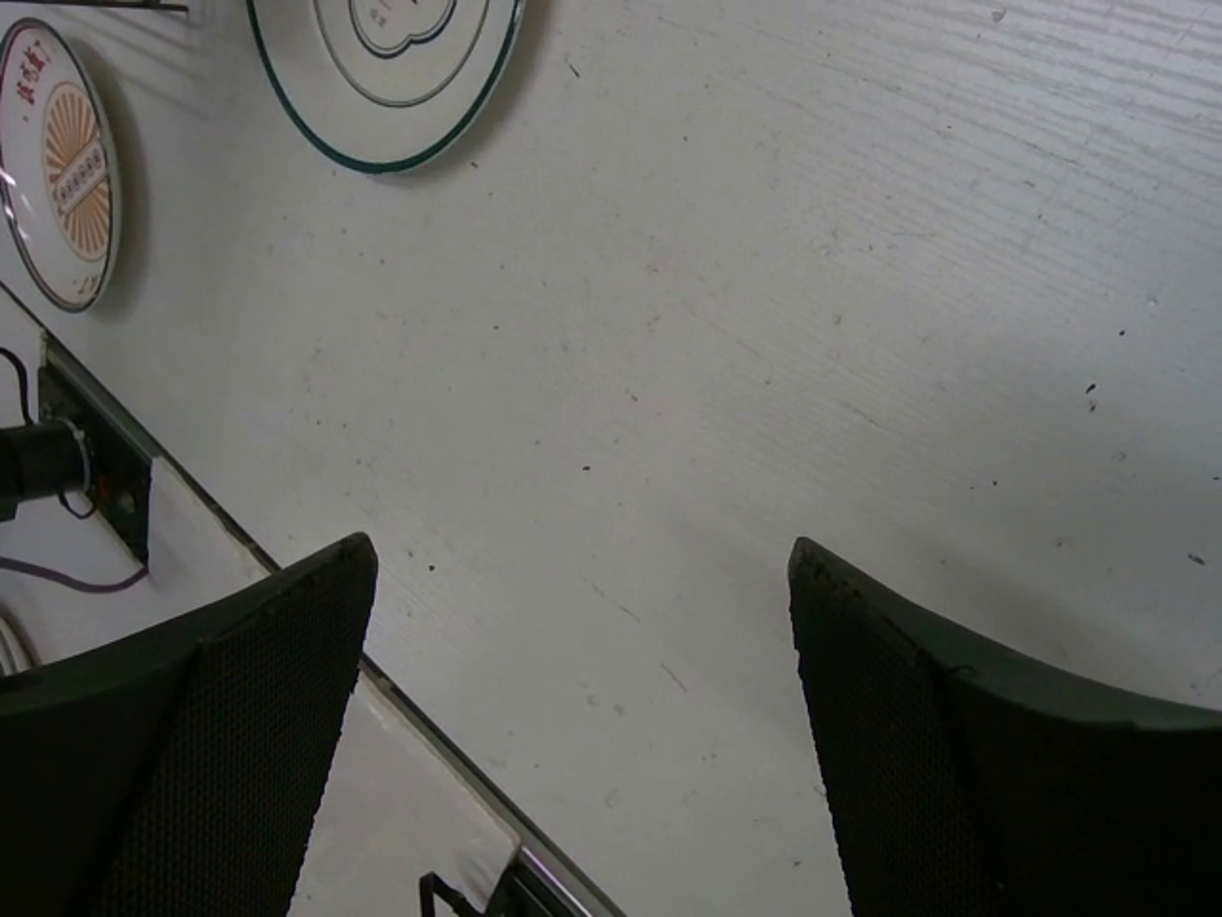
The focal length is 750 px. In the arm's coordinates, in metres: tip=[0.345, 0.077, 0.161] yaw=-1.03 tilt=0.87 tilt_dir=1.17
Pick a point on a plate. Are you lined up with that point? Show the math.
Plate: at (384, 81)
Where the gripper would land, going straight down: (830, 444)
Error right in the image ≈ -0.229 m
Error up in the image ≈ 0.151 m
Image right, in the arm's axes = (cos(yaw), sin(yaw)) = (cos(-1.03), sin(-1.03)) = (0.515, -0.857)
Image up, in the arm's axes = (-sin(yaw), cos(yaw)) = (0.857, 0.515)
Move = error right × image right + error up × image up = -0.229 × (0.515, -0.857) + 0.151 × (0.857, 0.515) = (0.011, 0.274) m
New position = tip + move = (0.345, 0.077) + (0.011, 0.274) = (0.356, 0.351) m
Distance to move = √(0.011² + 0.274²) = 0.274 m
Lined up (within 0.02 m)? 0.274 ≥ 0.02, so no
